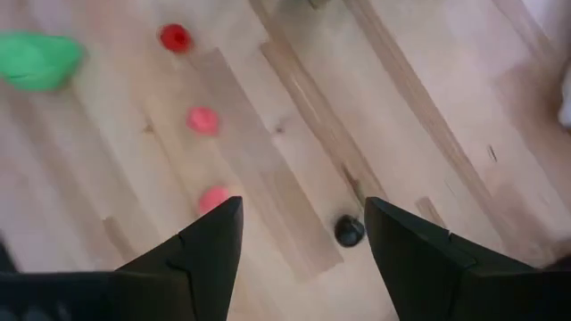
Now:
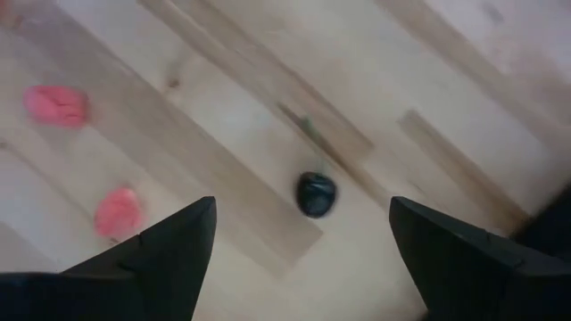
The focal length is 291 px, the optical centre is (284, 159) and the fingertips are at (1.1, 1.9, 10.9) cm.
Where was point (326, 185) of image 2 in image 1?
[359, 227]
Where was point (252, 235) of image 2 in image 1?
[294, 248]
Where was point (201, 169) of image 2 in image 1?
[276, 191]
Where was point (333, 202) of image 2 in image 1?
[360, 239]
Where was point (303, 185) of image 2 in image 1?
[343, 223]
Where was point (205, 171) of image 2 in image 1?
[278, 193]
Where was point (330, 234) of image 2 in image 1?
[348, 262]
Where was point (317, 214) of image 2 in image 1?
[346, 244]
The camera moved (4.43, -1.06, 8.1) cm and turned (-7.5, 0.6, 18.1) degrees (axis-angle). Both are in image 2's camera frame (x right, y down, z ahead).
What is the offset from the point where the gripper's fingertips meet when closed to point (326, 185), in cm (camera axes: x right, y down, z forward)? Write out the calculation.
Same point in image 1: (359, 227)
Lens distortion: small
With the camera's turn undone = (359, 227) rotated by (7.5, -0.6, -18.1) degrees = (366, 163)
Shift in x = 366 - 326 = 40 px
Pixels from centre = 366 - 284 = 82 px
Depth = (focal length * move right - pixels from centre * move ahead) / shift = (291 * 4.43 - 82 * 8.1) / 40 = (1289.13 - 664.2) / 40 = 624.93 / 40 = 15.6 cm
Right of the camera = (x - centre x) * depth / focal length = (326 - 284) * 15.6 / 291 = 2.3 cm
Down from the camera = (y - centre y) * depth / focal length = (185 - 159) * 15.6 / 291 = 1.4 cm
From the fingertips = (right, down, depth) - fingertips = (2.3, 1.4, 15.6) - (1.1, 1.9, 10.9) = (1.2, -0.5, 4.7) cm
Between the fingers? no
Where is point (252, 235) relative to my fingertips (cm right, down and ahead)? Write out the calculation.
Same point in image 1: (294, 248)
Lens distortion: small
With the camera's turn undone = (294, 248) rotated by (7.5, -0.6, -18.1) degrees = (311, 202)
Shift in x = 311 - 252 = 59 px
Pixels from centre = 311 - 284 = 27 px
Depth = (focal length * move right - pixels from centre * move ahead) / shift = (291 * 4.43 - 27 * 8.1) / 59 = (1289.13 - 218.7) / 59 = 1070.43 / 59 = 18.1 cm
Right of the camera = (x - centre x) * depth / focal length = (252 - 284) * 18.1 / 291 = -2.0 cm
Down from the camera = (y - centre y) * depth / focal length = (235 - 159) * 18.1 / 291 = 4.7 cm
From the fingertips = (right, down, depth) - fingertips = (-2.0, 4.7, 18.1) - (1.1, 1.9, 10.9) = (-3.1, 2.8, 7.2) cm
Between the fingers? no
